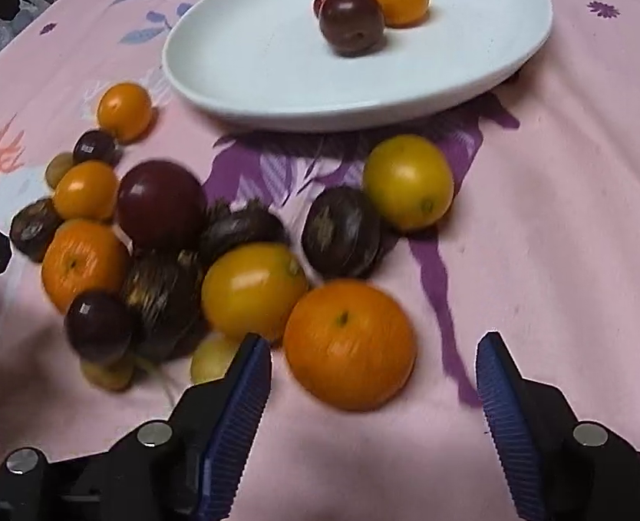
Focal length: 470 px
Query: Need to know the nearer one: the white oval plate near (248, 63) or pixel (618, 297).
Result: pixel (618, 297)
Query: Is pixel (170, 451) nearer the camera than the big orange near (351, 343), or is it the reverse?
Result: pixel (170, 451)
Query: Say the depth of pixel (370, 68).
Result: 268 millimeters
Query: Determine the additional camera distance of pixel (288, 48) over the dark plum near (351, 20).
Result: 46 millimeters
